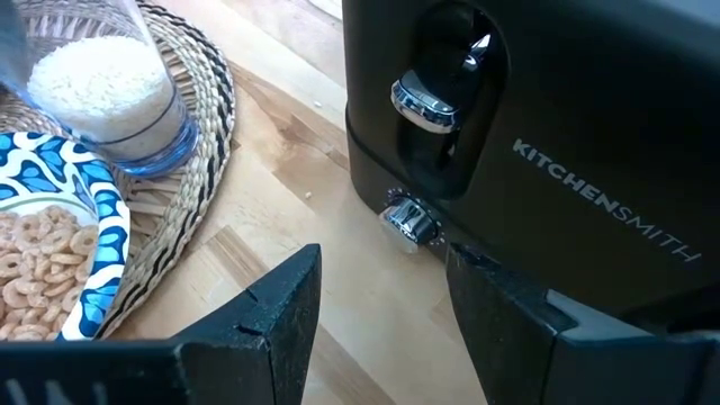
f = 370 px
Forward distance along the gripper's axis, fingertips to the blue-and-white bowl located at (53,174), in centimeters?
About 11.3 cm along the axis.
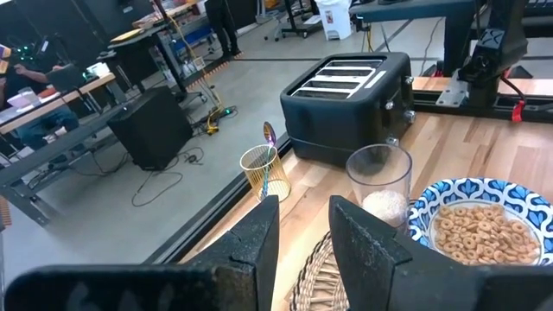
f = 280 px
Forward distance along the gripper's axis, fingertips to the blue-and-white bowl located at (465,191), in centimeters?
About 29.7 cm along the axis.
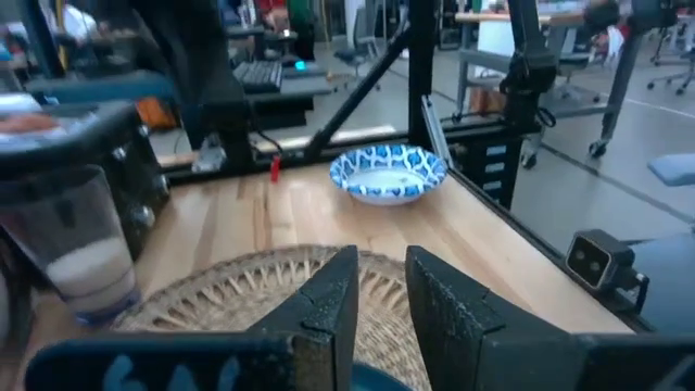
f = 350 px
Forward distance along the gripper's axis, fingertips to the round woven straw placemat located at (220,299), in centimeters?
About 21.2 cm along the axis.
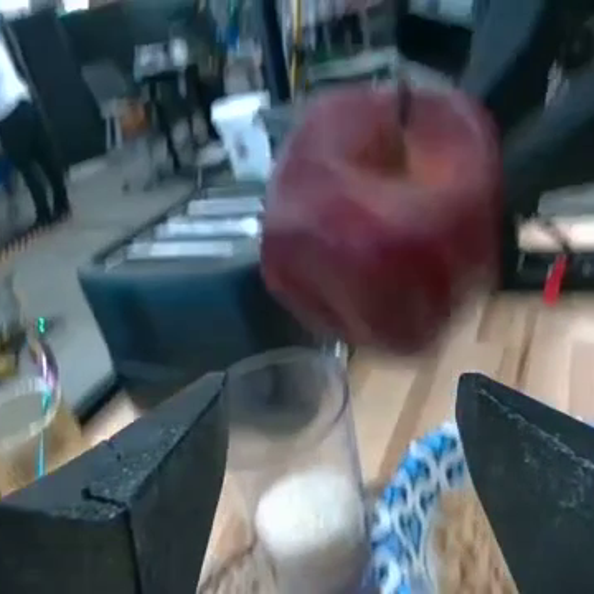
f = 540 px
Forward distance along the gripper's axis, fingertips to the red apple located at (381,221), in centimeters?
About 0.8 cm along the axis.
